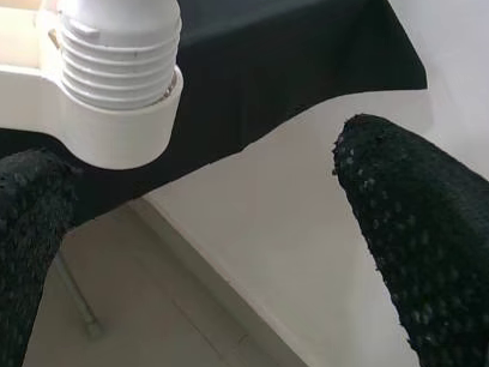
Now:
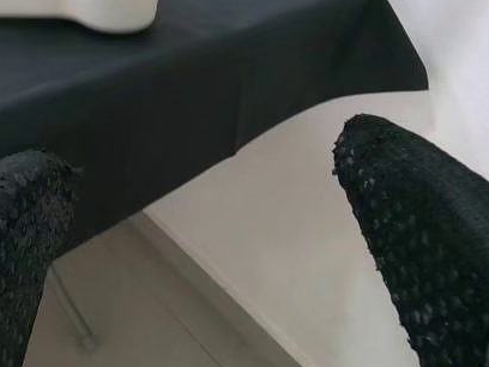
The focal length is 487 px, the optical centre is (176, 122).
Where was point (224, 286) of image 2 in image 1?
[227, 278]
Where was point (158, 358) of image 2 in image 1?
[161, 346]
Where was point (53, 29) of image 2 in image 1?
moved
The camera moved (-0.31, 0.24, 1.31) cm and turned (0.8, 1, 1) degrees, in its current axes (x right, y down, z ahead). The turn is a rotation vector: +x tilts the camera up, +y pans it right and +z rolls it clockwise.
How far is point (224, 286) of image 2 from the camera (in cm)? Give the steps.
Match in image 1: (227, 278)
Lens distortion: small
With the camera's turn undone = (227, 278) rotated by (-0.8, -1, -1) degrees = (221, 284)
Shift in x = 221 - 224 = -3 px, too small to triangulate
Depth by eye ≈ 87.3 cm
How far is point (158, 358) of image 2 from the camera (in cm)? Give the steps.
Match in image 1: (161, 346)
Lens distortion: small
With the camera's turn undone = (161, 346) rotated by (-0.8, -1, -1) degrees = (156, 355)
Shift in y = 355 - 358 = -3 px, too small to triangulate
Depth by eye ≈ 82.0 cm
